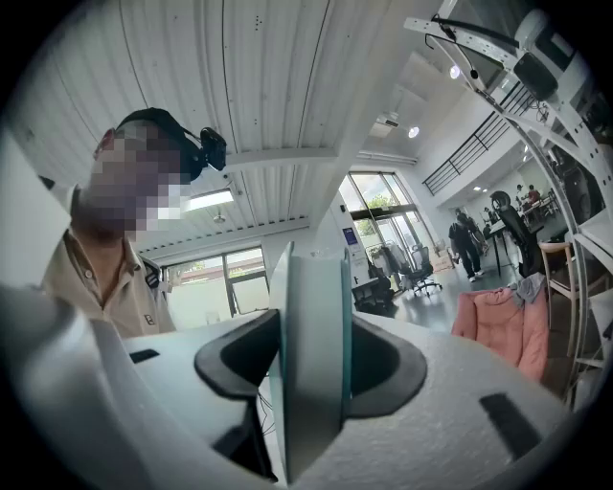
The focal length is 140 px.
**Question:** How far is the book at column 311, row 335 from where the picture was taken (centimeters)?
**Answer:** 7.8 centimeters or so.

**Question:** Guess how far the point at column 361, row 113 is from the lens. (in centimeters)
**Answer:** The camera is 115.3 centimeters from the point at column 361, row 113.

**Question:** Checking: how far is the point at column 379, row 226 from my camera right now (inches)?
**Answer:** Maybe 178.1 inches.

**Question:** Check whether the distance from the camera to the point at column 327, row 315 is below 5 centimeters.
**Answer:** no

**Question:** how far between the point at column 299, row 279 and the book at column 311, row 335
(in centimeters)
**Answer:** Just about 3.5 centimeters.

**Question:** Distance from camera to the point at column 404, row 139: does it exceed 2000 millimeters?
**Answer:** yes

